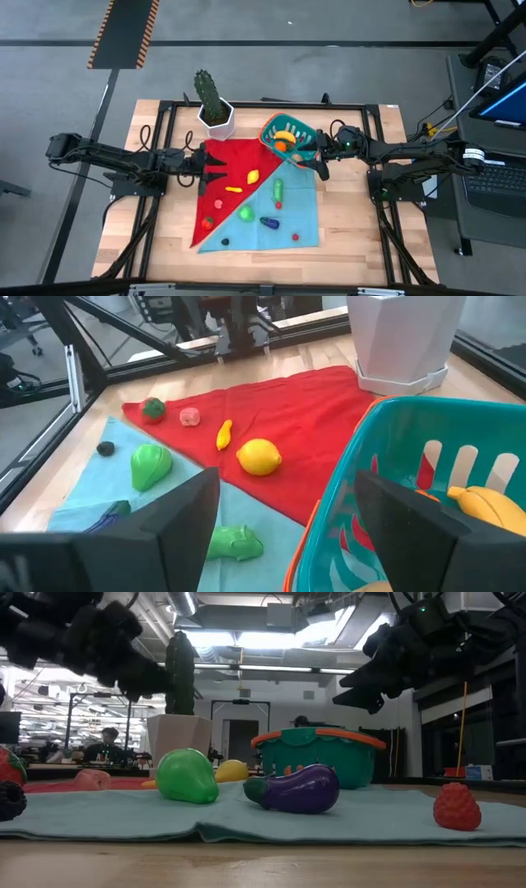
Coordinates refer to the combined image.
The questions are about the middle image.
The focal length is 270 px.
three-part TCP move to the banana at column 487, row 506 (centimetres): right 16.4, down 6.3 and forward 8.1
